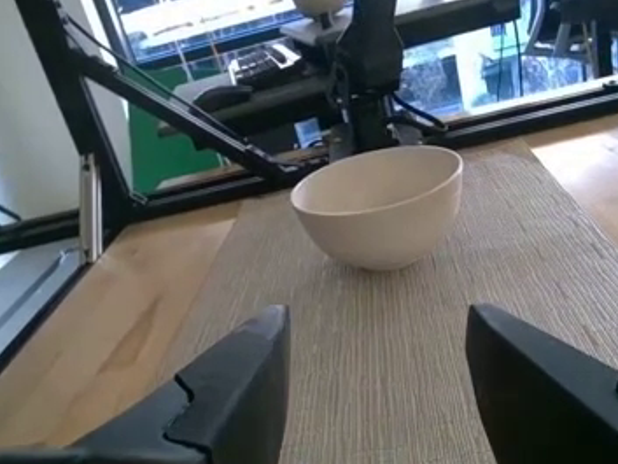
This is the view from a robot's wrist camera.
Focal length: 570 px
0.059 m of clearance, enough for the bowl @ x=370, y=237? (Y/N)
N

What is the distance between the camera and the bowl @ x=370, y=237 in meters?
approximately 0.444 m

